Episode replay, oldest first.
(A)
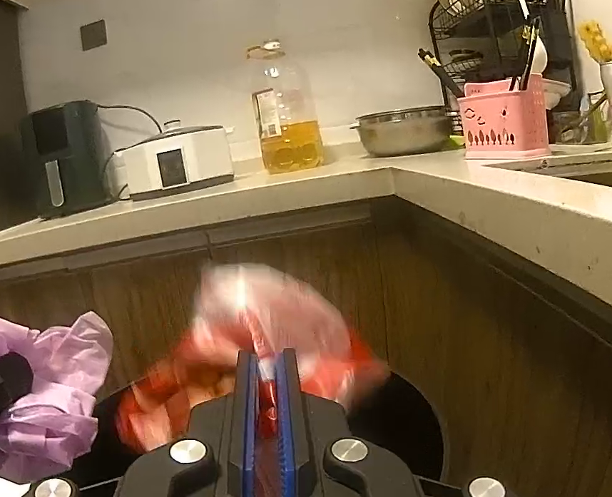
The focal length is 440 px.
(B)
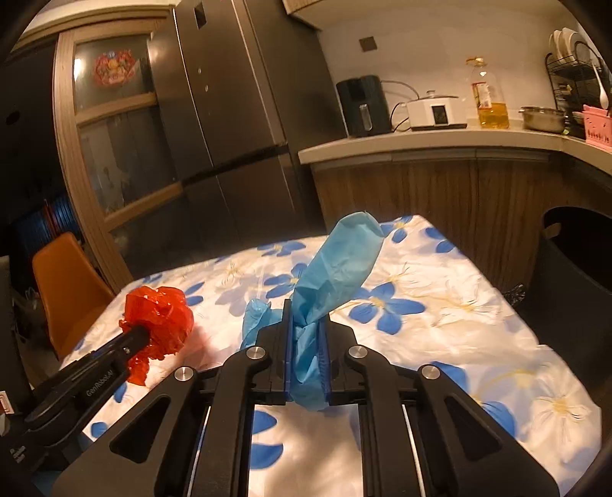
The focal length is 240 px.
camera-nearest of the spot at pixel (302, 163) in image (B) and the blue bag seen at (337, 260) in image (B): blue bag seen at (337, 260) in image (B)
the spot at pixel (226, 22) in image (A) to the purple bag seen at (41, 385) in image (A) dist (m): 1.282
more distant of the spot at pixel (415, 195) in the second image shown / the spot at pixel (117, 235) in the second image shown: spot at pixel (117, 235) in the second image shown
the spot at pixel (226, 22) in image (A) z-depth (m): 1.191
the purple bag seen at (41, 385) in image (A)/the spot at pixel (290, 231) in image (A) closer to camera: purple bag seen at (41, 385) in image (A)
